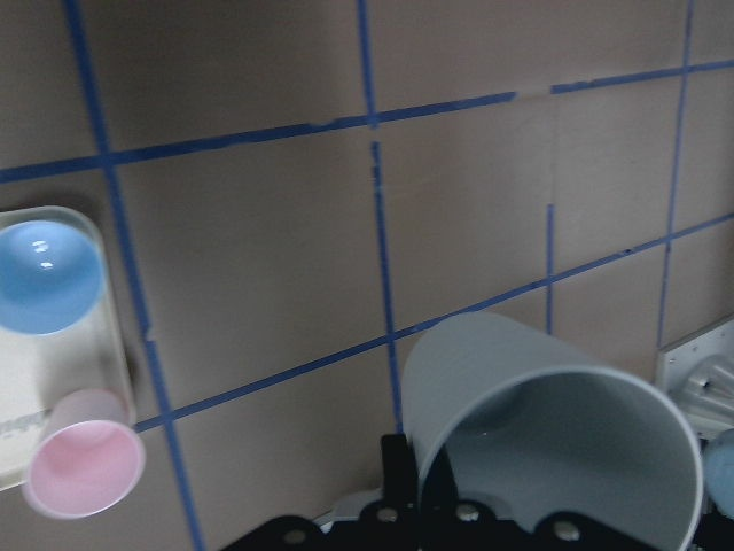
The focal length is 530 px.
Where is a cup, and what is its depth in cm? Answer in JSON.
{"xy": [87, 462], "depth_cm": 43.2}
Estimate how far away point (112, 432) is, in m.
0.426
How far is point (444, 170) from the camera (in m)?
0.578
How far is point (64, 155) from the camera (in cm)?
40.7
